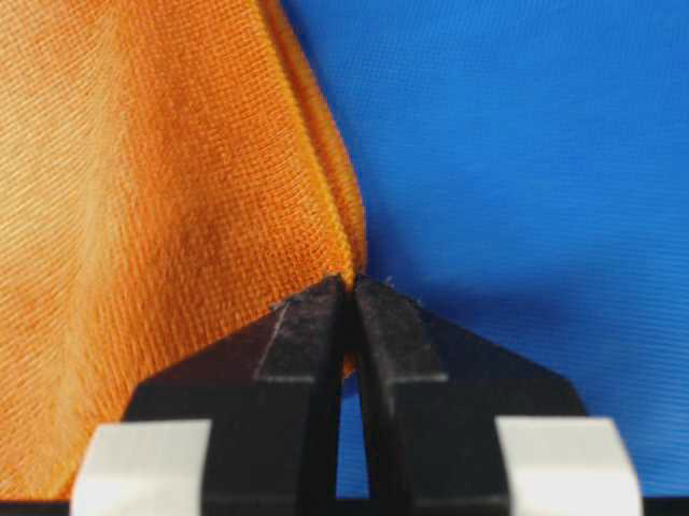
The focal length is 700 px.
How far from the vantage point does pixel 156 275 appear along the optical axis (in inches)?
6.45

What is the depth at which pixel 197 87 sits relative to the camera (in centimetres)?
18.0

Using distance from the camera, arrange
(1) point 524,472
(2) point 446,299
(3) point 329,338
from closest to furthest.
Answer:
(1) point 524,472 < (3) point 329,338 < (2) point 446,299

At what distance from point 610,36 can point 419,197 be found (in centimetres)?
6.5

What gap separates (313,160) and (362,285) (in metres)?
0.042

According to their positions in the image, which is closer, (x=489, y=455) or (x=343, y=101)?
(x=489, y=455)

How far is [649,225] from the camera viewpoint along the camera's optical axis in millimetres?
170

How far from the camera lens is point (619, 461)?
0.236ft

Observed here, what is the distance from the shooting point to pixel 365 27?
18.8cm

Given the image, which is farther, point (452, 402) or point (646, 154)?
point (646, 154)

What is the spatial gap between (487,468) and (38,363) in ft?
0.428

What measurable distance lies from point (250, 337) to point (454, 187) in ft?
0.282

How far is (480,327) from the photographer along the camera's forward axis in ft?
0.553

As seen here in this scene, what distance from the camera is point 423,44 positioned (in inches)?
7.29

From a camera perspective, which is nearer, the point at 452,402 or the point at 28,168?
the point at 452,402

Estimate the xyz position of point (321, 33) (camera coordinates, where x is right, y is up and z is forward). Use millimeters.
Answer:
(-5, 63, 189)

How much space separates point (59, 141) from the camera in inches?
7.30

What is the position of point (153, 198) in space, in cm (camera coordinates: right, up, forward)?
(-4.5, 1.7, 16.9)

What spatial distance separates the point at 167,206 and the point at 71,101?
0.047 metres

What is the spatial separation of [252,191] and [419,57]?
5.8cm

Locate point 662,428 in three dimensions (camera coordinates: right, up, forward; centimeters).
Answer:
(7.4, -3.7, 16.0)

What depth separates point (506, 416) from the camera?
7.9 centimetres

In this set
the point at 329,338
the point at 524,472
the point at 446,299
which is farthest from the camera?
the point at 446,299
